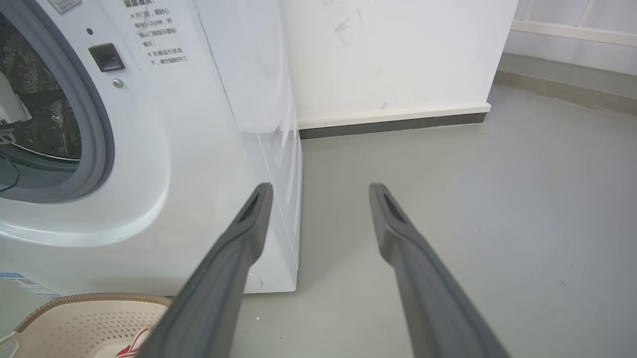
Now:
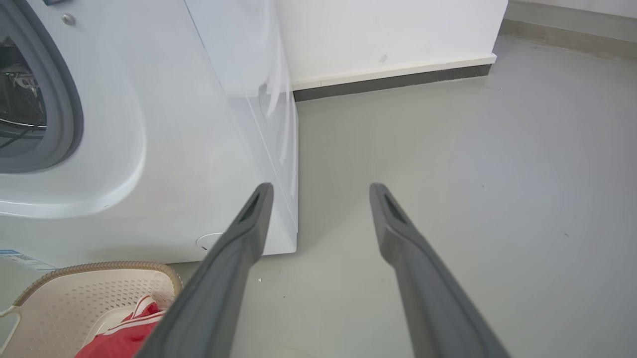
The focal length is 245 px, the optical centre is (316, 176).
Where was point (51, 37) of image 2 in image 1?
[99, 94]
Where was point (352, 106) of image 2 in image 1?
[354, 146]
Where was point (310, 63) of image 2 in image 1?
[317, 106]
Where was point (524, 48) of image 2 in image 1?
[517, 98]
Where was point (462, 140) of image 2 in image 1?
[459, 184]
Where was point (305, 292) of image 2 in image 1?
[303, 333]
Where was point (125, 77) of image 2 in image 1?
[160, 131]
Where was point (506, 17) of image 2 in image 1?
[500, 69]
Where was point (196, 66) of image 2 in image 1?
[223, 126]
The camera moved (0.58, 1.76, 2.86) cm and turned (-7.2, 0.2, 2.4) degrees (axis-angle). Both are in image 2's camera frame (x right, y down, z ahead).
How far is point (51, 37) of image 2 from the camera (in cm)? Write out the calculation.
Match in image 1: (99, 94)
Lens distortion: too large to triangulate
Estimated depth ≈ 19.2 cm
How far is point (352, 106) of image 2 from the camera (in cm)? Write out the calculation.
Match in image 1: (354, 146)
Lens distortion: small
Without the rotation = (354, 146) rotated by (7.2, -0.2, -2.4) degrees = (352, 113)
Disparity in y = 113 − 106 = 7 px, too small to triangulate
Estimated depth ≈ 84.6 cm
